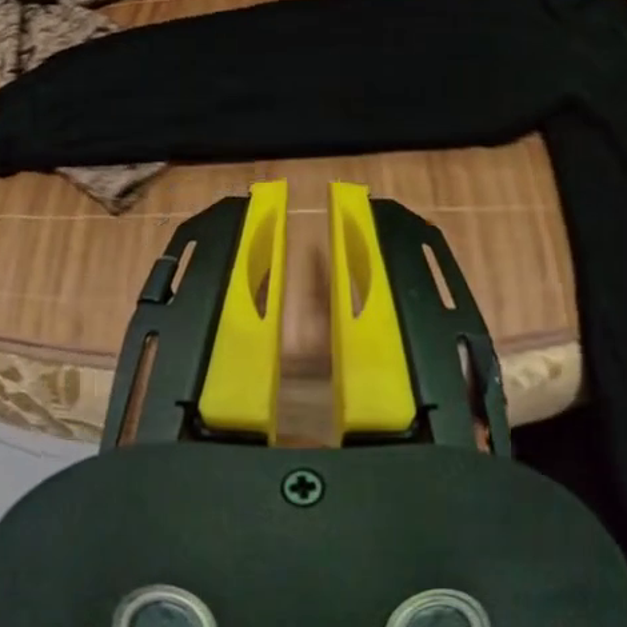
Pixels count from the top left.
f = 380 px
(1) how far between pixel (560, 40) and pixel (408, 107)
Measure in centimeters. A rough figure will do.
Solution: 27
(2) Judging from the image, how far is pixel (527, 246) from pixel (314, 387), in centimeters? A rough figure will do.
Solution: 22
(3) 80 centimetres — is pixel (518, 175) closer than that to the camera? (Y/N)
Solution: Y.
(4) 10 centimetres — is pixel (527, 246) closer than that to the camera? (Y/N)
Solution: N.
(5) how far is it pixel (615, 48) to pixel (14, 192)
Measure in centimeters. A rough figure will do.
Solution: 78
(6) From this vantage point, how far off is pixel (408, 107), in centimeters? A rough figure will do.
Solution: 30
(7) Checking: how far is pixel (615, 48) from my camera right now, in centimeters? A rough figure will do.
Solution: 34
